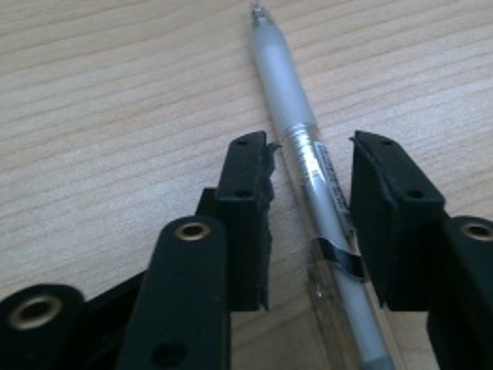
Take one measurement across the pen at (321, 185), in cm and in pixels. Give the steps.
Actual size ≈ 1.0 cm
Opposite edges: (298, 193), (336, 181)
Apparent size = √((336 - 298)² + (193 - 181)²) = 40 px
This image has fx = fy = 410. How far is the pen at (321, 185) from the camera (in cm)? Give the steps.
Depth = focal length × actual size / apparent size = 410 × 1.0 / 40 = 10.2 cm
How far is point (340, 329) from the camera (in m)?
0.08
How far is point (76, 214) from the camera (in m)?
0.11
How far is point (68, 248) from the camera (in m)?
0.11
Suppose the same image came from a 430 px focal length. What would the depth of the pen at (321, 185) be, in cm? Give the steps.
Depth = focal length × actual size / apparent size = 430 × 1.0 / 40 = 10.8 cm
